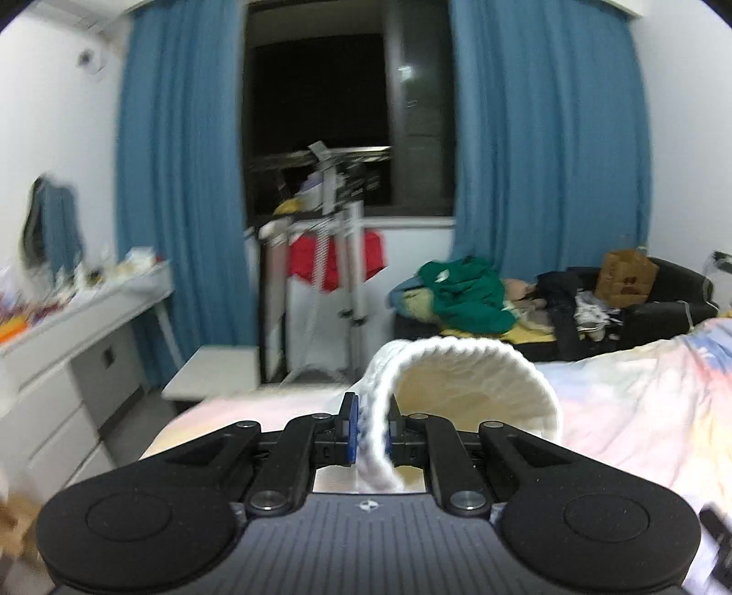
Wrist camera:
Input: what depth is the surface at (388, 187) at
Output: ~1.86 meters
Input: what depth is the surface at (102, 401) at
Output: ~1.47 meters
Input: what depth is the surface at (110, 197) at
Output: ~1.61 meters
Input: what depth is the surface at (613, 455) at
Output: ~0.37 meters
